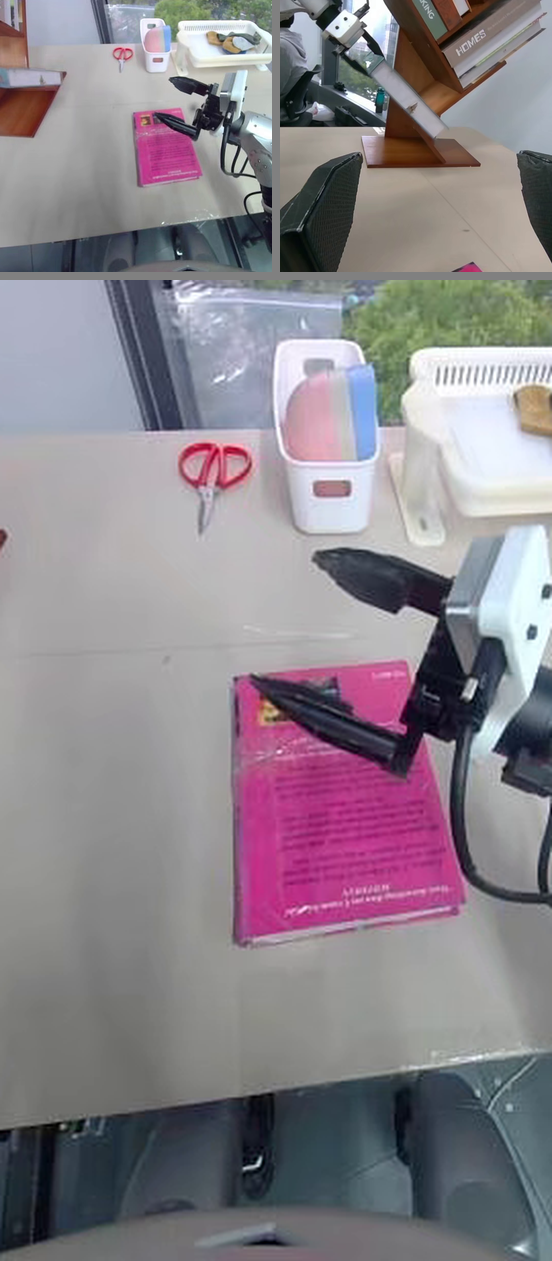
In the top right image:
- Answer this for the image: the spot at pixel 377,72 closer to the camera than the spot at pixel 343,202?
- No.
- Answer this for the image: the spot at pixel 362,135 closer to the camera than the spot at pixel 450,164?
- No.
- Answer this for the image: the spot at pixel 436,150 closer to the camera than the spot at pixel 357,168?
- No.
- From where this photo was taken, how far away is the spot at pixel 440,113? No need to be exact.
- Around 476 millimeters.
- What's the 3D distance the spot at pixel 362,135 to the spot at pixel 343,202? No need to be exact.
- Around 557 millimeters.
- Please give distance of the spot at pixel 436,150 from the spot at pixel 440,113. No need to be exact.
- Around 84 millimeters.
